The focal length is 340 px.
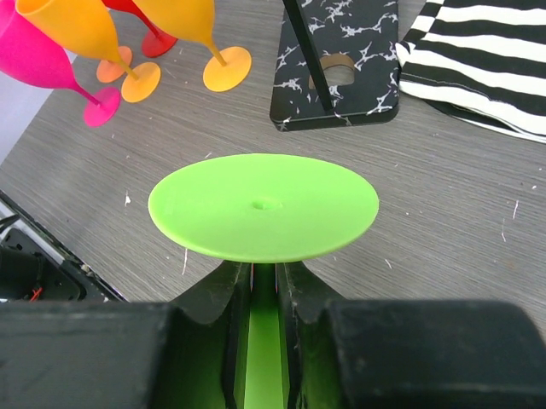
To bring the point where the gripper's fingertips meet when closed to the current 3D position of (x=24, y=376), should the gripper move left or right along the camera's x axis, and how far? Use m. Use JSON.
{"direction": "left", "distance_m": 0.020}

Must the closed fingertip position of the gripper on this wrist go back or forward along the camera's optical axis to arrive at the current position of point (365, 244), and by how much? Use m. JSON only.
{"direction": "forward", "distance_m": 0.167}

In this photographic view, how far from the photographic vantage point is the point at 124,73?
1.793 ft

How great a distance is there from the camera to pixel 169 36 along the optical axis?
531 millimetres

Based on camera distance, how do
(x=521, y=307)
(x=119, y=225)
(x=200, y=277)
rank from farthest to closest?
(x=119, y=225) > (x=200, y=277) > (x=521, y=307)

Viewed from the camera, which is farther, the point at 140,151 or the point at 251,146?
the point at 140,151

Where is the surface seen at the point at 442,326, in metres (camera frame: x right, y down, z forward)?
(0.017, 0.012, 0.033)

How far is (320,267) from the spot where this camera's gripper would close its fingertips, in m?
0.187

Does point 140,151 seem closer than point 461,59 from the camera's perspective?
No

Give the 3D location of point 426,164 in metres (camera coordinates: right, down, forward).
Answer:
(0.152, -0.042, 0.320)

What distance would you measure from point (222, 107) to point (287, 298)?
0.395 meters

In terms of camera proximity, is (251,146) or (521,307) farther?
(251,146)

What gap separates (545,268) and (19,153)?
2.437 ft

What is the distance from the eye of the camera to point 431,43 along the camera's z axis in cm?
34.7

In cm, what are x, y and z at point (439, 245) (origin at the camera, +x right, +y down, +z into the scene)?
(15.1, 3.3, 29.3)

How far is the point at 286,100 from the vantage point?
1.258ft

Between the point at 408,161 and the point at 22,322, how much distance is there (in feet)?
1.120

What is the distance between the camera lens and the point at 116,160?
1.582 ft

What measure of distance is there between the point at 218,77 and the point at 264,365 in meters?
0.423

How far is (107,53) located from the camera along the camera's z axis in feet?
1.470

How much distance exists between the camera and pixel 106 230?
0.443 m

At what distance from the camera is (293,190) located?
0.396ft

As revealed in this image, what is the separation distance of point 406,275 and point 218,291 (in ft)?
0.818

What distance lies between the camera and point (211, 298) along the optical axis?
0.273ft

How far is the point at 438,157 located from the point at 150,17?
0.326m

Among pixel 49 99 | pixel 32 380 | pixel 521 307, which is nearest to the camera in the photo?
pixel 32 380

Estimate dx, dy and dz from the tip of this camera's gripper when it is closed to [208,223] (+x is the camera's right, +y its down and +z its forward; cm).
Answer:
(-1.5, -1.3, -5.1)
